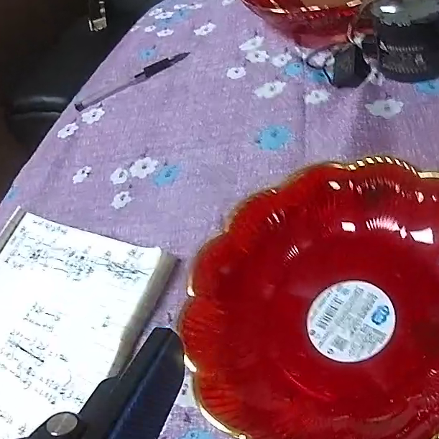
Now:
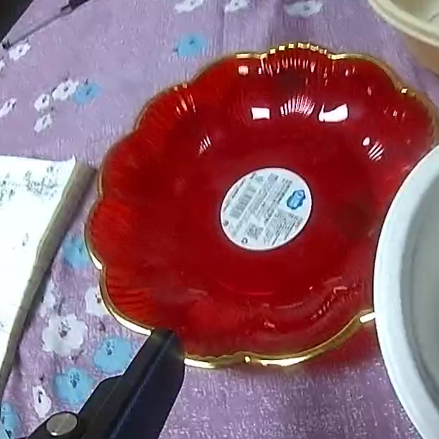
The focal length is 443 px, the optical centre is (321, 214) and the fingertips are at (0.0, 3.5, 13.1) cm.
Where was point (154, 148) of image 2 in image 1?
[244, 253]
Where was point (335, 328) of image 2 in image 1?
out of view
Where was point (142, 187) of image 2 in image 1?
[233, 290]
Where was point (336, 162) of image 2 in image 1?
[418, 280]
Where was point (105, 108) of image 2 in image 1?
[185, 194]
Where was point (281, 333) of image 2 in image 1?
out of view
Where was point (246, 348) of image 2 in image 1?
out of view
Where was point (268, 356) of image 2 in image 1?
out of view
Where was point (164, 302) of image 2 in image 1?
[252, 406]
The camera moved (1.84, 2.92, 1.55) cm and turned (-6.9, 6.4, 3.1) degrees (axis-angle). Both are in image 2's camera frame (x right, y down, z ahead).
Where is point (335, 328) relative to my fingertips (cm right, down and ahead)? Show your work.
Match in image 1: out of view, so can't triangulate
Depth by eye ≈ 14.7 cm
Right of the camera = (x − centre x) × depth ÷ focal length = (335 − 321) × 14.7 ÷ 443 = 0.5 cm
Down from the camera = (y − centre y) × depth ÷ focal length = (328 − 214) × 14.7 ÷ 443 = 3.8 cm
From the fingertips = (right, down, depth) − fingertips = (0.5, 3.8, 14.7) − (0.0, 3.5, 13.1) = (0.5, 0.3, 1.6) cm
Would the fingertips close on that exact spot? maybe
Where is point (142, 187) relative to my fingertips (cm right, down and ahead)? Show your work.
Match in image 1: (233, 290)
Lens distortion: too large to triangulate
Depth by eye ≈ 20.4 cm
Right of the camera ≈ -8.8 cm
Down from the camera ≈ -1.3 cm
From the fingertips = (right, down, depth) − fingertips = (-8.8, -1.3, 20.4) − (0.0, 3.5, 13.1) = (-8.8, -4.8, 7.3) cm
Would the fingertips close on that exact spot? no
